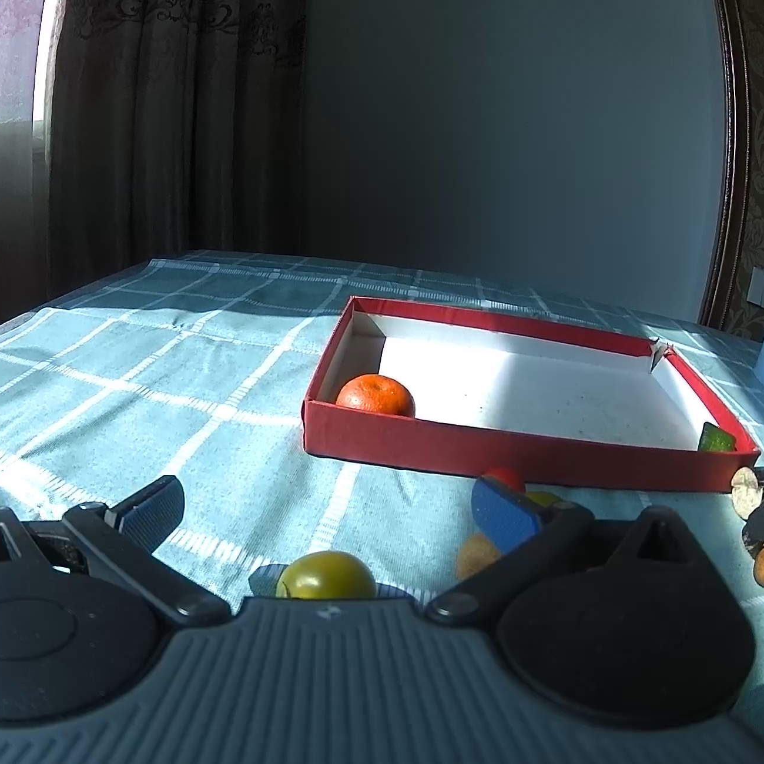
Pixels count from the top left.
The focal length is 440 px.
Which side edge, left or right, would the cloth @ (175, 367) leave the frame through if it took the shortest horizontal path out? Answer: left
Someone sees this photo reflected in a mirror. Which half, right or left, should they look at to find the part of the shallow red cardboard box @ (560, 404)? Answer: left
